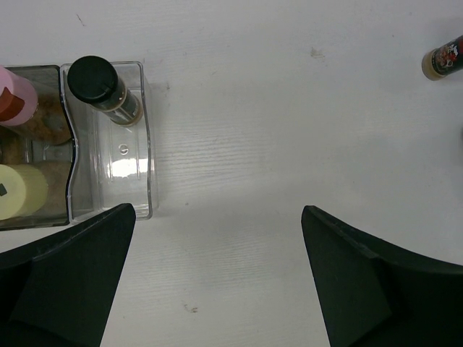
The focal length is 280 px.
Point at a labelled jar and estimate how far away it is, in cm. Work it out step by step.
Position in the image: (31, 108)
Opposite edges: (21, 135), (43, 84)
Apparent span = √((43 − 21)² + (135 − 84)²) = 56 px
Physical span ≈ 5.5 cm
Depth = focal length × physical span / apparent span = 280 × 5.5 / 56 = 27.5 cm
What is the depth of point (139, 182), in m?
0.34
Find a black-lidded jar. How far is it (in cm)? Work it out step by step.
Position in the image: (95, 83)
Opposite edges: (95, 108), (117, 74)
Apparent span = √((117 − 95)² + (108 − 74)²) = 40 px
Physical span ≈ 3.5 cm
Depth = focal length × physical span / apparent span = 280 × 3.5 / 40 = 24.5 cm
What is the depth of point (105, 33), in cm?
34.3
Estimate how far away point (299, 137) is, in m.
0.35
